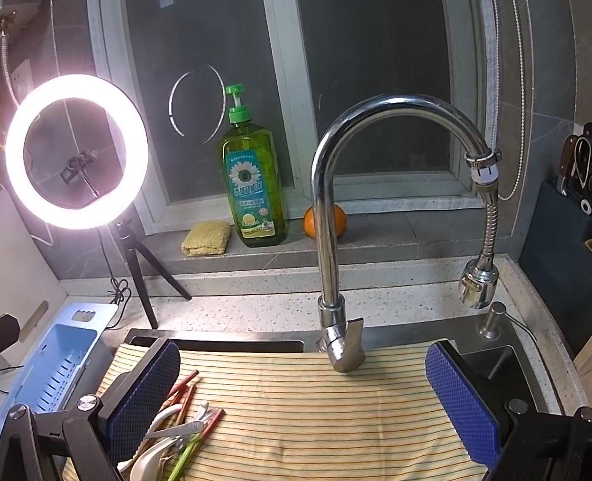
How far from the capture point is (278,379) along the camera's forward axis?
35.3cm

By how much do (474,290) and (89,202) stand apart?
584 mm

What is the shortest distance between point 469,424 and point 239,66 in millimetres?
588

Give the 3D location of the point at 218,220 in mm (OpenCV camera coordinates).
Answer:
(-162, -43, 597)

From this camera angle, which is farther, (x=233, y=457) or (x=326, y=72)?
(x=326, y=72)

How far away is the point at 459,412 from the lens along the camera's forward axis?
0.233 feet

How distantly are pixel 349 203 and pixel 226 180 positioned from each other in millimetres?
254

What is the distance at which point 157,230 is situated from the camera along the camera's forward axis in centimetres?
65.3

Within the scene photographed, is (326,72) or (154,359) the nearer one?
(154,359)

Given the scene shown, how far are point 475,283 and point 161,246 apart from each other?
23.27 inches

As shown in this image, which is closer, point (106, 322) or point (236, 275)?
point (106, 322)

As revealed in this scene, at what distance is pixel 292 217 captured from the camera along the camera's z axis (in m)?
0.602

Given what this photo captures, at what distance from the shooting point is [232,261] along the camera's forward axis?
53.4 cm

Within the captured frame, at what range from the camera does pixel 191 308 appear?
54.6 cm

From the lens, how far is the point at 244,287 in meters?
0.548

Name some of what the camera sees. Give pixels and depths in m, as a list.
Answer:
- tap (329,236): 0.311 m

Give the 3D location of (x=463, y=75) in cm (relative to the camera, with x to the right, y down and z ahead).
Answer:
(33.4, -34.0, 45.4)

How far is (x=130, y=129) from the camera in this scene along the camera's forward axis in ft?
1.132
